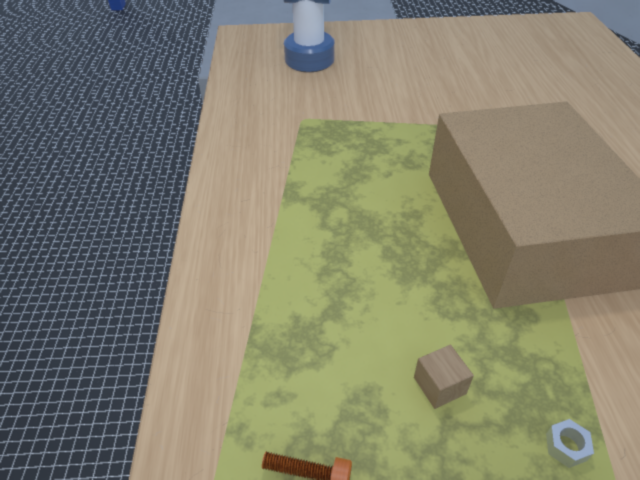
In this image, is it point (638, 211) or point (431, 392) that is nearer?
point (431, 392)

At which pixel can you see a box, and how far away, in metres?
[538, 203], 0.428 metres

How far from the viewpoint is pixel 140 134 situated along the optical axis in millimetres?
2166

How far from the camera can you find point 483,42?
2.689 ft

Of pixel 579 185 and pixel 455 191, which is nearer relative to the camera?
pixel 579 185

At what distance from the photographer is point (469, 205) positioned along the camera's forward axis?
0.476 meters

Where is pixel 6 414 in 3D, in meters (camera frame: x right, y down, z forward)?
(-0.789, 0.439, 1.296)

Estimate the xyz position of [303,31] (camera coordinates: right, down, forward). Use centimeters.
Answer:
(-2.3, -29.5, 72.8)

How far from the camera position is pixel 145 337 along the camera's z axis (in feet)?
4.766

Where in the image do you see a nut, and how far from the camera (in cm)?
(576,436), 36.4 cm

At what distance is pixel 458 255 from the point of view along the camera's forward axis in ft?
1.628

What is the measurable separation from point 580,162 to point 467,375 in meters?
0.231

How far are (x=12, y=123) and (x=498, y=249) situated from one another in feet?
7.872

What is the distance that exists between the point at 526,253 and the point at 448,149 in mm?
153

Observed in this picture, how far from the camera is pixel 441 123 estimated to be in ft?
1.718

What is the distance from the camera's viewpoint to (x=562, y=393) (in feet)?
1.293

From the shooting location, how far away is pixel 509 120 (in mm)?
515

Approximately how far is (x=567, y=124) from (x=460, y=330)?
24.0cm

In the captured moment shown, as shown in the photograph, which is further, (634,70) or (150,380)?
(634,70)
